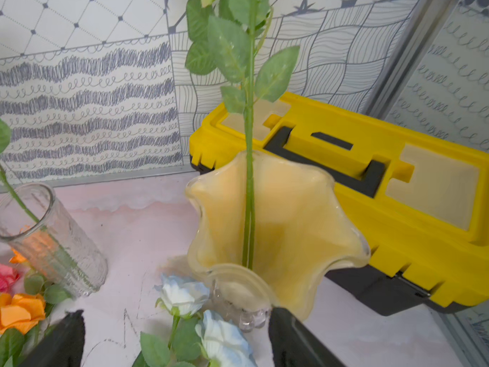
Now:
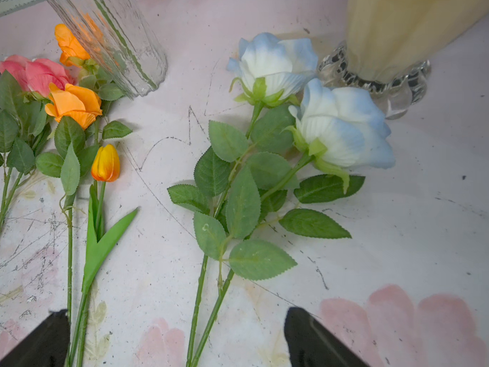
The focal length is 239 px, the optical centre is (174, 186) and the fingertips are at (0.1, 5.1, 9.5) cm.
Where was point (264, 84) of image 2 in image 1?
[178, 310]
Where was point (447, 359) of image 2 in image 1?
out of view
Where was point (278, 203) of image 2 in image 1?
out of view
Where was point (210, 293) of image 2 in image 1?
out of view
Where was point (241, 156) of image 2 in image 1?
out of view
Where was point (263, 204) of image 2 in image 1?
out of view
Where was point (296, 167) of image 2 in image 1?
out of view
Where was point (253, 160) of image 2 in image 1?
out of view
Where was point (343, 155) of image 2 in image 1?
out of view
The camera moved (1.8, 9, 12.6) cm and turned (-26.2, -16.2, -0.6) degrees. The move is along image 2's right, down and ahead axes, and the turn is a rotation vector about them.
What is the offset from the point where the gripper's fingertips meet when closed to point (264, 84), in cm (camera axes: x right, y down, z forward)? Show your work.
Same point in image 1: (178, 310)
Lens distortion: small, but non-square pixels can throw off triangulation
Depth ≈ 22.4 cm
Right of the camera ≈ 8.4 cm
Down from the camera ≈ -8.9 cm
Offset = (right, down, depth) - fingertips = (8.4, -8.9, 22.4) - (0.1, 5.1, 9.5) = (8.3, -14.0, 12.9) cm
Between the fingers? no
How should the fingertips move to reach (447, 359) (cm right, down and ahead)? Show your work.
Same point in image 1: out of view, so can't triangulate
Depth ≈ 17.8 cm
Right of the camera ≈ 20.4 cm
Down from the camera ≈ 12.1 cm
Offset = (right, down, depth) - fingertips = (20.4, 12.1, 17.8) - (0.1, 5.1, 9.5) = (20.3, 7.0, 8.3) cm
Between the fingers? no
